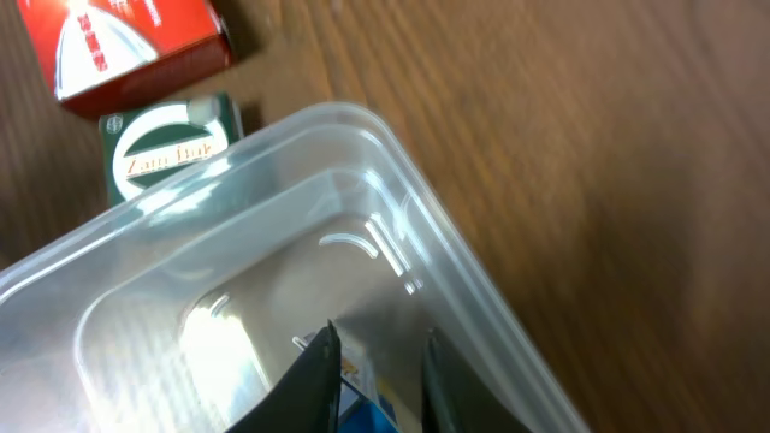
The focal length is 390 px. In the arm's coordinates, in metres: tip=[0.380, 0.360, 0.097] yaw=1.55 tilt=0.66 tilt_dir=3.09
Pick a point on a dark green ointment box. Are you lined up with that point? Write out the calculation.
Dark green ointment box: pixel (161, 137)
Where the gripper would land if lowered straight down: (377, 332)
Error right in the picture ≈ -0.105 m
Error up in the picture ≈ 0.091 m
Picture right, in the arm's axes = (cos(yaw), sin(yaw)) = (cos(1.55), sin(1.55)) = (0.021, 1.000)
Picture up, in the arm's axes = (-sin(yaw), cos(yaw)) = (-1.000, 0.021)
Move = error right * picture right + error up * picture up = -0.105 * (0.021, 1.000) + 0.091 * (-1.000, 0.021) = (-0.093, -0.103) m
Goal = tip + move = (0.380, 0.360) + (-0.093, -0.103) = (0.287, 0.257) m
Length of the move = sqrt((-0.093)^2 + (-0.103)^2) = 0.139 m
Lined up (within 0.02 m)? 0.139 >= 0.02, so no
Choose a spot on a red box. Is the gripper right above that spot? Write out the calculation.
Red box: pixel (124, 49)
Where the gripper would land if lowered straight down: (377, 332)
Error right in the picture ≈ -0.127 m
Error up in the picture ≈ 0.136 m
Picture right, in the arm's axes = (cos(yaw), sin(yaw)) = (cos(1.55), sin(1.55)) = (0.021, 1.000)
Picture up, in the arm's axes = (-sin(yaw), cos(yaw)) = (-1.000, 0.021)
Move = error right * picture right + error up * picture up = -0.127 * (0.021, 1.000) + 0.136 * (-1.000, 0.021) = (-0.139, -0.124) m
Goal = tip + move = (0.380, 0.360) + (-0.139, -0.124) = (0.241, 0.236) m
Length of the move = sqrt((-0.139)^2 + (-0.124)^2) = 0.186 m
Lined up (within 0.02 m)? 0.186 >= 0.02, so no
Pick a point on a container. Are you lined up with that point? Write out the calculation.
Container: pixel (292, 235)
Where the gripper would land if lowered straight down: (377, 332)
Error right in the picture ≈ -0.045 m
Error up in the picture ≈ 0.049 m
Picture right, in the arm's axes = (cos(yaw), sin(yaw)) = (cos(1.55), sin(1.55)) = (0.021, 1.000)
Picture up, in the arm's axes = (-sin(yaw), cos(yaw)) = (-1.000, 0.021)
Move = error right * picture right + error up * picture up = -0.045 * (0.021, 1.000) + 0.049 * (-1.000, 0.021) = (-0.050, -0.044) m
Goal = tip + move = (0.380, 0.360) + (-0.050, -0.044) = (0.330, 0.316) m
Length of the move = sqrt((-0.050)^2 + (-0.044)^2) = 0.067 m
Lined up (within 0.02 m)? 0.067 >= 0.02, so no
